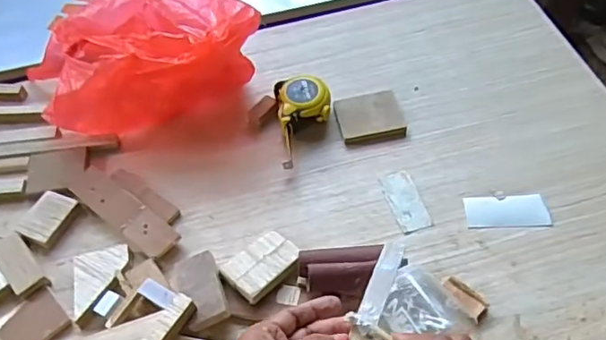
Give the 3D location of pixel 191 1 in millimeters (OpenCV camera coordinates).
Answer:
(-143, -215, 702)

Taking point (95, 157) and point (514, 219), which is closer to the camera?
point (514, 219)

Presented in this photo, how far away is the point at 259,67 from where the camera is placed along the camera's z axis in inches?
30.18

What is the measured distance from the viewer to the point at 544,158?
0.664 m

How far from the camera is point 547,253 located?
59.1 cm

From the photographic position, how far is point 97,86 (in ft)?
2.194

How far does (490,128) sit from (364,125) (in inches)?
6.17

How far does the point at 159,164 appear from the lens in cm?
68.9

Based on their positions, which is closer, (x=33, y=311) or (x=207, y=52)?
(x=33, y=311)

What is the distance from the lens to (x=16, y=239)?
0.615m

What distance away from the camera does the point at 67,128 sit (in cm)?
70.6

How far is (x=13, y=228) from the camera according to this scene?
2.123ft

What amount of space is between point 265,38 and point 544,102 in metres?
0.390

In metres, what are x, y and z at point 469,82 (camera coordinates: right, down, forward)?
(0.221, -0.116, 0.742)

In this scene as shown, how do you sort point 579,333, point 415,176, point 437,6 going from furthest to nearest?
point 437,6, point 415,176, point 579,333

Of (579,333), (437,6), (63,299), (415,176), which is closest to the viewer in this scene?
(579,333)

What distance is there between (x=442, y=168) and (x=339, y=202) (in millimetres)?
133

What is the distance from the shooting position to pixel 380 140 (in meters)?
0.699

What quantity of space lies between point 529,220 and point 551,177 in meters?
0.070

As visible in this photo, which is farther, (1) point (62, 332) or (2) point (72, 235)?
(2) point (72, 235)

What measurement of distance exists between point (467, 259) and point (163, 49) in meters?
0.426

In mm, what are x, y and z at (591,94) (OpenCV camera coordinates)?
(361, -95, 705)

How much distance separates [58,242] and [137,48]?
0.824 feet
